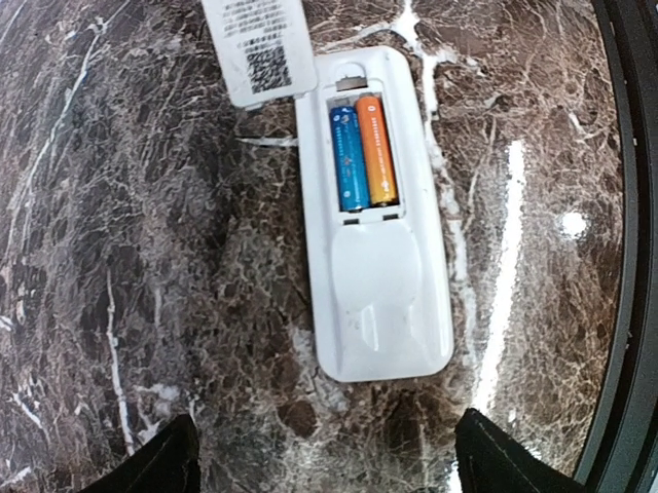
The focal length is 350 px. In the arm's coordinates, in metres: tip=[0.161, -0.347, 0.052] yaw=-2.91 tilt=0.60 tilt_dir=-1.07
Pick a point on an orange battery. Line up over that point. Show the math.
Orange battery: pixel (380, 172)
Where the gripper would land: (346, 398)
Gap right in the image ≈ 0.017 m
Gap up in the image ≈ 0.084 m
Image right, in the arm's axes = (cos(yaw), sin(yaw)) = (cos(-2.91), sin(-2.91)) = (-0.973, -0.230)
Image up, in the arm's axes = (-sin(yaw), cos(yaw)) = (0.230, -0.973)
Move = gap right * image right + gap up * image up = 0.017 * (-0.973, -0.230) + 0.084 * (0.230, -0.973) = (0.003, -0.086) m
Target = tip + move = (0.161, -0.347) + (0.003, -0.086) = (0.164, -0.433) m
Length of the move = sqrt(0.003^2 + (-0.086)^2) = 0.086 m
Lined up before the move (within 0.02 m)? 0.086 >= 0.02, so no
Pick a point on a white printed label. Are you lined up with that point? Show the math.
White printed label: pixel (261, 40)
Where the gripper would land: (346, 398)
Gap right in the image ≈ -0.007 m
Gap up in the image ≈ 0.099 m
Image right, in the arm's axes = (cos(yaw), sin(yaw)) = (cos(-2.91), sin(-2.91)) = (-0.973, -0.230)
Image up, in the arm's axes = (-sin(yaw), cos(yaw)) = (0.230, -0.973)
Move = gap right * image right + gap up * image up = -0.007 * (-0.973, -0.230) + 0.099 * (0.230, -0.973) = (0.030, -0.095) m
Target = tip + move = (0.161, -0.347) + (0.030, -0.095) = (0.191, -0.442) m
Length of the move = sqrt(0.030^2 + (-0.095)^2) = 0.100 m
Lined up (within 0.02 m)? 0.100 >= 0.02, so no
